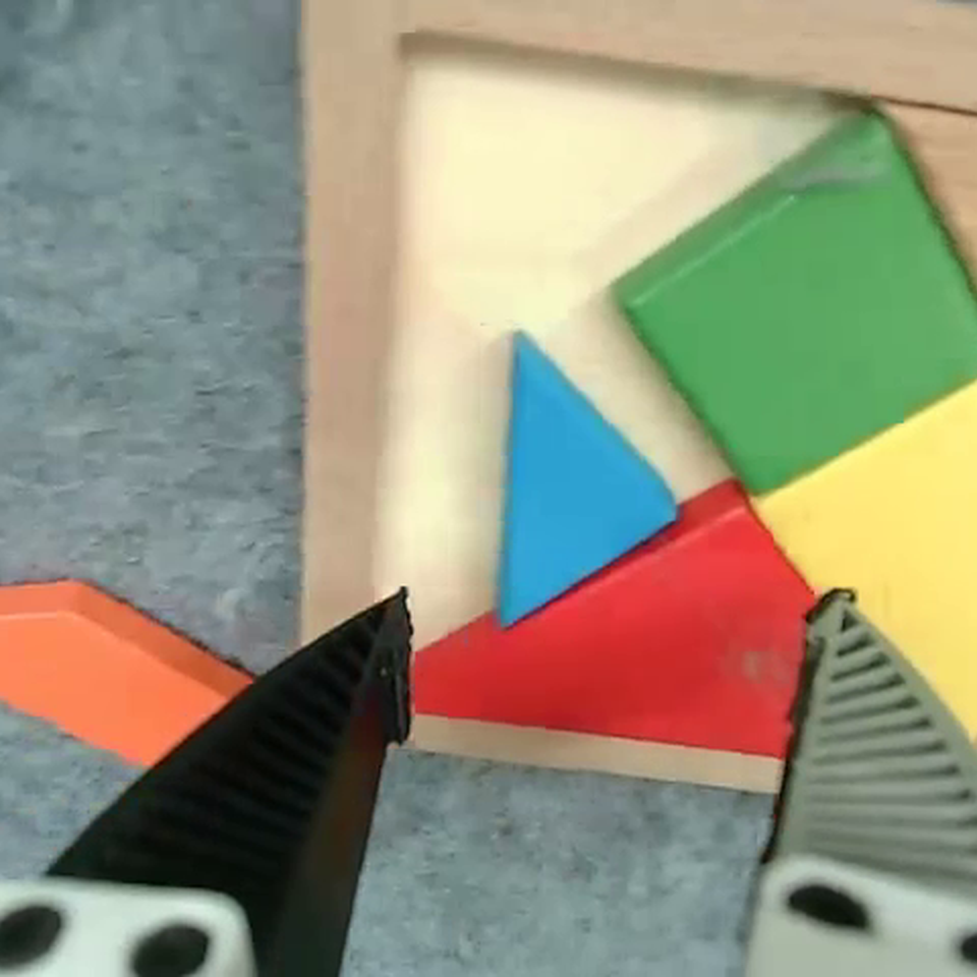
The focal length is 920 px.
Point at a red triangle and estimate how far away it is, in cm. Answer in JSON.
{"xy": [609, 691], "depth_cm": 14.9}
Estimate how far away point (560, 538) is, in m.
0.135
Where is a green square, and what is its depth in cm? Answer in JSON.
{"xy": [815, 306], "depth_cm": 11.3}
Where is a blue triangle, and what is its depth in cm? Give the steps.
Location: (572, 491)
Endpoints: (505, 479), (670, 489)
Apparent size = √((670 - 505)² + (489 - 479)²) = 165 px
Real size ≈ 2.4 cm
Distance = focal length × real size / apparent size = 920 × 2.4 / 165 = 13.4 cm
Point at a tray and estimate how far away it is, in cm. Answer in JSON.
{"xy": [334, 306], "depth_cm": 12.0}
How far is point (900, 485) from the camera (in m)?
0.127
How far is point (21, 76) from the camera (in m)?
0.112
